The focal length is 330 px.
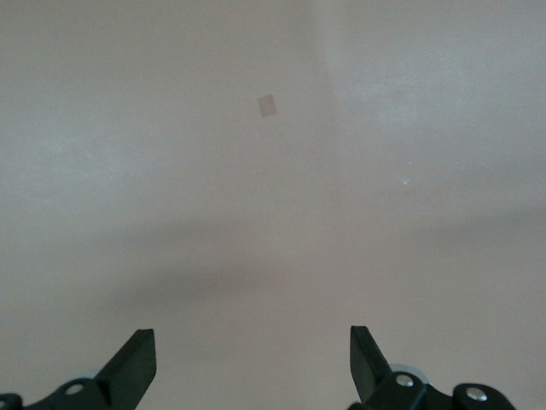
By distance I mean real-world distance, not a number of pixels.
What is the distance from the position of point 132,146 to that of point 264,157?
8.18 inches

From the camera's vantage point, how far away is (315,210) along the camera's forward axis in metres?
0.525

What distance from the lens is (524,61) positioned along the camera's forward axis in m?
0.477

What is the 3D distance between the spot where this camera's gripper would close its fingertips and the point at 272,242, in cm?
37.2

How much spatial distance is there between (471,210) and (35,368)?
0.795 metres

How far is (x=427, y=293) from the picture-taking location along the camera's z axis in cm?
54.4

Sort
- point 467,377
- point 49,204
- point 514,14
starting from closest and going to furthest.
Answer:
1. point 514,14
2. point 49,204
3. point 467,377

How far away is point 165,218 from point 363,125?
0.344 meters

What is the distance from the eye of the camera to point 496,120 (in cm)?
49.2

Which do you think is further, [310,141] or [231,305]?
[231,305]

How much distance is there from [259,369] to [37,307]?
0.401m

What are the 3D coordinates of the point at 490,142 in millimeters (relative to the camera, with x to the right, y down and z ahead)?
(327, -101, 498)

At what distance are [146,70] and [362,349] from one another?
19.88 inches

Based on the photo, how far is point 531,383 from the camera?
56.9cm

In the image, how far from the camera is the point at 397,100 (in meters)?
0.492

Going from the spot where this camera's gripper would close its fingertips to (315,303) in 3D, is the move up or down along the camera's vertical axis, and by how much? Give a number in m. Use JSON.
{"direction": "down", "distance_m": 0.096}

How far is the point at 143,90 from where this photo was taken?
49.9 cm

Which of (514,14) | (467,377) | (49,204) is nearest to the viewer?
(514,14)

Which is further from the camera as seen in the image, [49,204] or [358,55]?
[49,204]

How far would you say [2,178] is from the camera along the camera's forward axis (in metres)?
0.528

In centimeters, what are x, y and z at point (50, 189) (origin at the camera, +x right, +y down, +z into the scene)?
(-36.4, -3.2, 53.0)

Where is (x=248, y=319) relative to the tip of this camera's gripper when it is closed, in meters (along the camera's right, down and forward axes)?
(-0.036, 0.127, 0.398)

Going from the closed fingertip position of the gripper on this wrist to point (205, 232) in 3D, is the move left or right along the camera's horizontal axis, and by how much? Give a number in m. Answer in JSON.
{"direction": "left", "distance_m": 0.104}

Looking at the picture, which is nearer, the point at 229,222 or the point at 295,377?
the point at 229,222

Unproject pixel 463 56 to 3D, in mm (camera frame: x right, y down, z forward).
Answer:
(274, -222, 478)

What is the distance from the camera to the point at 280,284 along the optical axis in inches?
21.59

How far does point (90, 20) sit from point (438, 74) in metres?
0.519
